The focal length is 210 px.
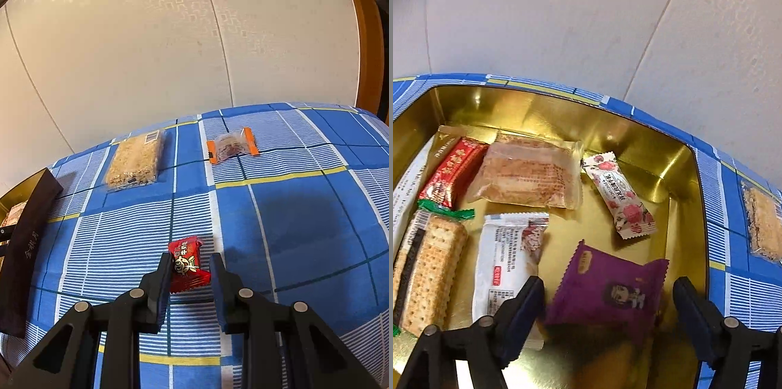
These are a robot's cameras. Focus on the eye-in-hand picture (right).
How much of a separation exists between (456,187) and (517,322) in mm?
124

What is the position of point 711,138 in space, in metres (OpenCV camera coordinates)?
(0.201, -0.100, 0.297)

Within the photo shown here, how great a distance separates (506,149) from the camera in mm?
155

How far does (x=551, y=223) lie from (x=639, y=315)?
0.093 meters

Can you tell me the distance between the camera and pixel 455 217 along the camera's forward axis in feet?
0.421

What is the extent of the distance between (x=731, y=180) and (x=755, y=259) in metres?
0.112

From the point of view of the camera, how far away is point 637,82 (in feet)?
0.872

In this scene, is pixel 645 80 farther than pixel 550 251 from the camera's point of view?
Yes

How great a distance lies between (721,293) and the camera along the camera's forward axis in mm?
149

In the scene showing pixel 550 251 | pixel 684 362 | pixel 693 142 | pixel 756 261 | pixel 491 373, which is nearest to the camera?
pixel 491 373

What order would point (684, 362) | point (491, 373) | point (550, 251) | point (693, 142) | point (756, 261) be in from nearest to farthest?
point (491, 373) → point (684, 362) → point (550, 251) → point (756, 261) → point (693, 142)

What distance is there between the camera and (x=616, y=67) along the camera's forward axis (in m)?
0.256

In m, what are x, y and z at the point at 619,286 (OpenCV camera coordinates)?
(0.017, 0.050, 0.105)

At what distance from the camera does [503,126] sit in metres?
0.196

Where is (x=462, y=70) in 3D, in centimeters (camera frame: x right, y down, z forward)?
(-23.0, -23.1, 28.2)

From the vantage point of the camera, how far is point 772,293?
15.5cm

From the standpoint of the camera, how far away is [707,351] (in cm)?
5.3

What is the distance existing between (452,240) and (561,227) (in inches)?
3.27

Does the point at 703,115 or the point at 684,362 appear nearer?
the point at 684,362

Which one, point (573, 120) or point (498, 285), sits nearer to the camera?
point (498, 285)

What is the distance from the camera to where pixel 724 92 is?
0.229m

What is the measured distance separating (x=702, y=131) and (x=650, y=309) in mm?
296

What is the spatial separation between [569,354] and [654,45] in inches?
13.16
